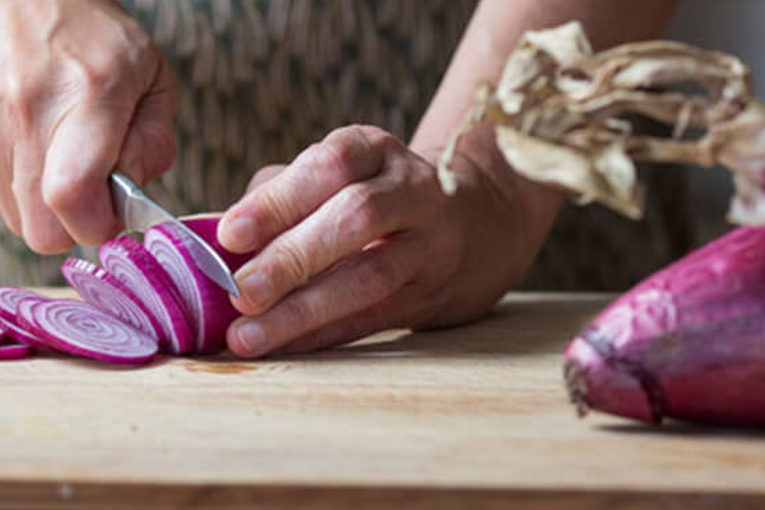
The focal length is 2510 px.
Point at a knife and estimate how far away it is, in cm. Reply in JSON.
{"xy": [156, 215], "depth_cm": 77.2}
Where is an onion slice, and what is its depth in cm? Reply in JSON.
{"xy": [85, 330], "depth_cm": 75.1}
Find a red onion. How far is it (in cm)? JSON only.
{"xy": [717, 334], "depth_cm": 64.4}
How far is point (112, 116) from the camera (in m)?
0.791
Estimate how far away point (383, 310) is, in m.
0.779
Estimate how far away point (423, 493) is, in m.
0.608
